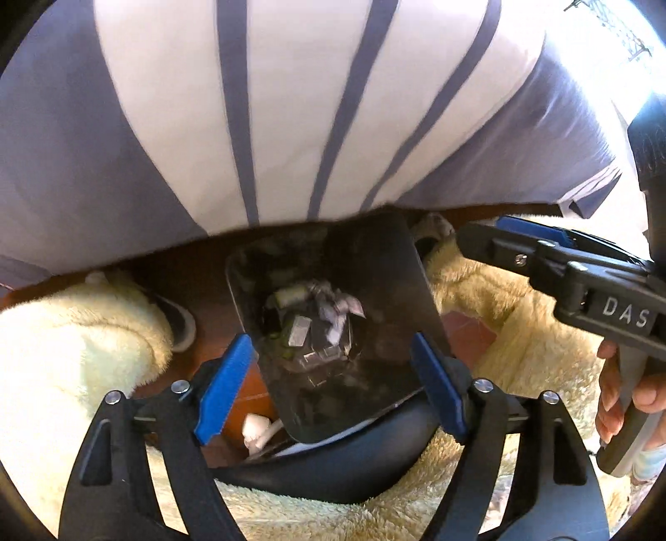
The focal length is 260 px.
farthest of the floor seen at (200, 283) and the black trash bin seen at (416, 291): The floor
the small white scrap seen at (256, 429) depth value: 35 cm
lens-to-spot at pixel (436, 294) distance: 38 cm
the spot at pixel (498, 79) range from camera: 9 cm
